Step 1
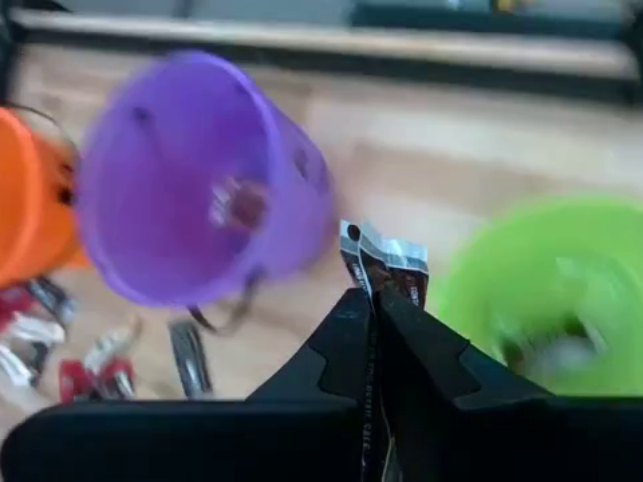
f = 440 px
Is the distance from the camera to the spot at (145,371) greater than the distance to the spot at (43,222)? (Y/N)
Y

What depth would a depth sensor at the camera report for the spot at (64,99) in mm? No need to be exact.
roughly 554 millimeters

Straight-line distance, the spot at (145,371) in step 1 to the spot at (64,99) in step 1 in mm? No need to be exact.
roughly 352 millimeters

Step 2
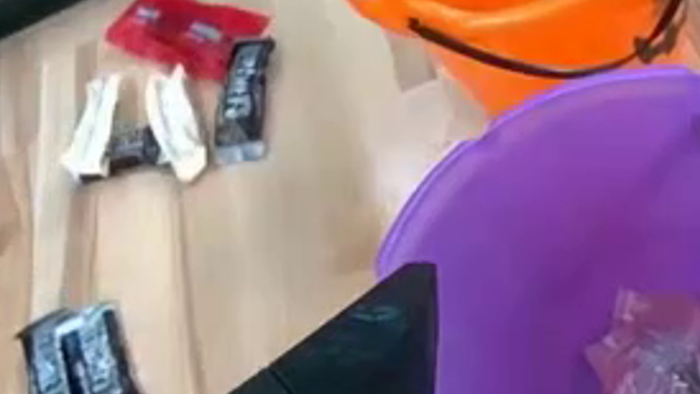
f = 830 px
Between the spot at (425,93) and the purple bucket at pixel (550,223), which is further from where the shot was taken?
the spot at (425,93)

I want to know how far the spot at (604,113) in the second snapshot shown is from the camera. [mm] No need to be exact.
roughly 267 millimeters

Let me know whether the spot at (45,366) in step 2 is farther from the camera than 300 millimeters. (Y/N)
Y

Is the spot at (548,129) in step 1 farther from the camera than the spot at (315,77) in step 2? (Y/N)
N

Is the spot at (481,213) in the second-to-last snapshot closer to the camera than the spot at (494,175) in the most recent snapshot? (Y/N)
N

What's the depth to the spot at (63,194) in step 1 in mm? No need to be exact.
roughly 384 millimeters

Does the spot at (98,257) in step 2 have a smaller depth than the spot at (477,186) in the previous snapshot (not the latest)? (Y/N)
N

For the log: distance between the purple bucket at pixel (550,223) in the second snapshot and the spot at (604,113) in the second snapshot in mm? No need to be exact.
roughly 55 millimeters

